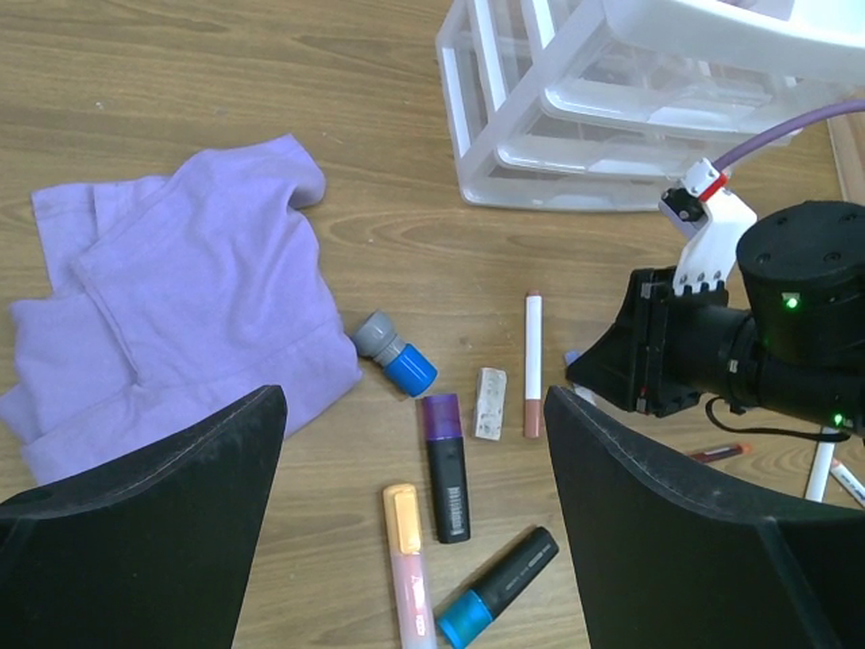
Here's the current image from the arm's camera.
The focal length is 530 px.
**Please tell me whether the cloth or the purple marker at pixel (442, 429) is farther from the camera.**
the purple marker

**What's the grasp width for the purple marker at pixel (442, 429) (cm)?**
2.4 cm

**How long is it, the purple marker at pixel (442, 429) (cm)?**
10.3 cm

**the depth at the black marker at pixel (506, 580) (cm)?**
37.6 cm

